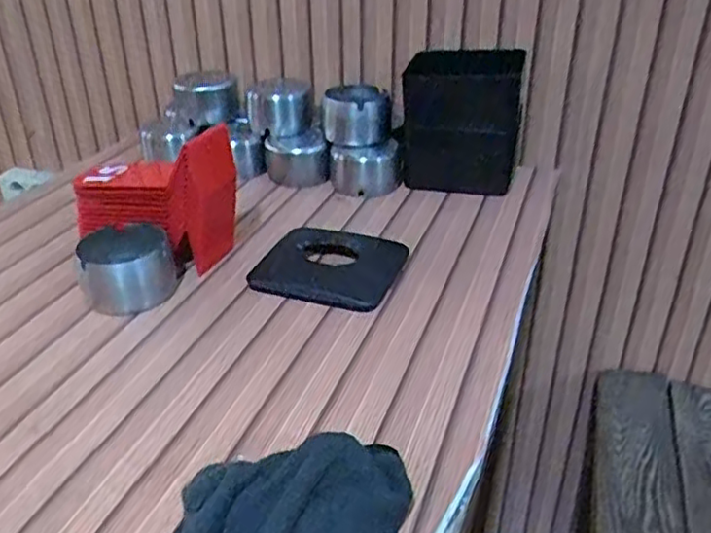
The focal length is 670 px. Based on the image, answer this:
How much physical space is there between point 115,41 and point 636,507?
3.059 feet

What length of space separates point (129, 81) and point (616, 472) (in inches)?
33.95

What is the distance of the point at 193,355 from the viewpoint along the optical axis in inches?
20.60

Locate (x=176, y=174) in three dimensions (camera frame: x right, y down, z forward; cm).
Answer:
(-15.7, -8.1, 58.0)

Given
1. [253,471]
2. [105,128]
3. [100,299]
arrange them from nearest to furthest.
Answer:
1. [253,471]
2. [100,299]
3. [105,128]

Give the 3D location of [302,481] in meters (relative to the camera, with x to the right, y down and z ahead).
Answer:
(-0.029, 0.117, 0.363)

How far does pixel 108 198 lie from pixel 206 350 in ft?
0.63

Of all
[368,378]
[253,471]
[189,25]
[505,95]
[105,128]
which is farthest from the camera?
[105,128]

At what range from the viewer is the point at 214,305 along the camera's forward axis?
0.59 meters

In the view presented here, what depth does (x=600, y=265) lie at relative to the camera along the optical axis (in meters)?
0.99

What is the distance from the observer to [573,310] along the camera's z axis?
102.5cm

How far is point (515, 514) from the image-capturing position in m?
1.19

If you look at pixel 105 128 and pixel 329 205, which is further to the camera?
pixel 105 128

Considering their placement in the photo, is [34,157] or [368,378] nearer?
[368,378]

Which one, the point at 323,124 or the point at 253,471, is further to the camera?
the point at 323,124

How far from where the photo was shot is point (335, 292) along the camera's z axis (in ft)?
1.94

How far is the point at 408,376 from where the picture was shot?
514 millimetres

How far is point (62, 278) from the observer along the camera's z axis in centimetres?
62.3

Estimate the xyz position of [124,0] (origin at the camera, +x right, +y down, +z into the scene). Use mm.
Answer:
(-331, -381, 943)

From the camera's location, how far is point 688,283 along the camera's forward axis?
100.1cm

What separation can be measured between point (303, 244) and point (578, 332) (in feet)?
1.89

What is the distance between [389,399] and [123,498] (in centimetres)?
19.5

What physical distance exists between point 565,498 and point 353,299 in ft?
2.64
